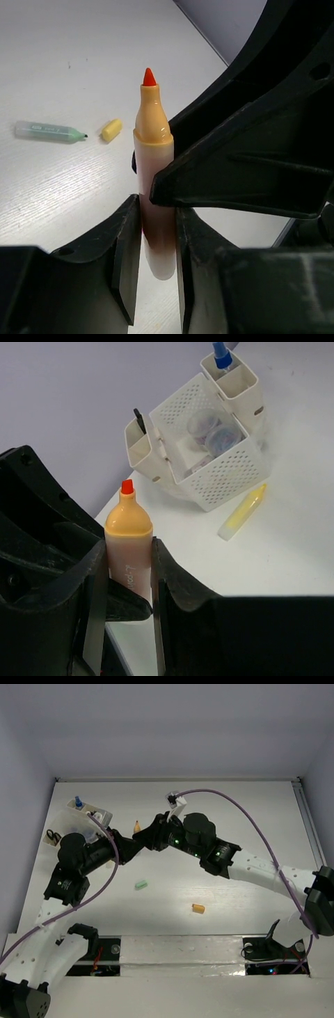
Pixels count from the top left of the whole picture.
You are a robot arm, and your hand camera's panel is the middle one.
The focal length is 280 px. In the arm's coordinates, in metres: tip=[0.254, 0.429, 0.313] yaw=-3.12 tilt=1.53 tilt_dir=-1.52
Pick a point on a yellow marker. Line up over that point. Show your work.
Yellow marker: at (241, 512)
Going straight down, the gripper lands at: (130, 546)
Error right in the picture ≈ 0.004 m
Error up in the picture ≈ 0.175 m
Picture right, in the arm's axes = (cos(yaw), sin(yaw)) = (cos(-3.12), sin(-3.12)) = (-1.000, -0.022)
Picture up, in the arm's axes = (-sin(yaw), cos(yaw)) = (0.022, -1.000)
Move = error right × picture right + error up × picture up = 0.004 × (-1.000, -0.022) + 0.175 × (0.022, -1.000) = (0.000, -0.175) m
New position = tip + move = (0.254, 0.429) + (0.000, -0.175) = (0.254, 0.254) m
Length of the move = √(0.000² + (-0.175)²) = 0.175 m
Already lined up (within 0.02 m)? 0.175 ≥ 0.02, so no
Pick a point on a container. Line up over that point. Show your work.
Container: at (229, 477)
Going straight down, the gripper lands at: (130, 546)
Error right in the picture ≈ 0.011 m
Error up in the picture ≈ 0.213 m
Picture right, in the arm's axes = (cos(yaw), sin(yaw)) = (cos(-3.12), sin(-3.12)) = (-1.000, -0.022)
Picture up, in the arm's axes = (-sin(yaw), cos(yaw)) = (0.022, -1.000)
Move = error right × picture right + error up × picture up = 0.011 × (-1.000, -0.022) + 0.213 × (0.022, -1.000) = (-0.006, -0.213) m
New position = tip + move = (0.254, 0.429) + (-0.006, -0.213) = (0.248, 0.216) m
Length of the move = √((-0.006)² + (-0.213)²) = 0.213 m
Already lined up (within 0.02 m)? 0.213 ≥ 0.02, so no
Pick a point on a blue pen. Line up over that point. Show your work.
Blue pen: at (220, 352)
Going straight down, the gripper lands at: (130, 546)
Error right in the picture ≈ 0.072 m
Error up in the picture ≈ 0.329 m
Picture right, in the arm's axes = (cos(yaw), sin(yaw)) = (cos(-3.12), sin(-3.12)) = (-1.000, -0.022)
Picture up, in the arm's axes = (-sin(yaw), cos(yaw)) = (0.022, -1.000)
Move = error right × picture right + error up × picture up = 0.072 × (-1.000, -0.022) + 0.329 × (0.022, -1.000) = (-0.065, -0.331) m
New position = tip + move = (0.254, 0.429) + (-0.065, -0.331) = (0.189, 0.098) m
Length of the move = √((-0.065)² + (-0.331)²) = 0.337 m
Already lined up (within 0.02 m)? 0.337 ≥ 0.02, so no
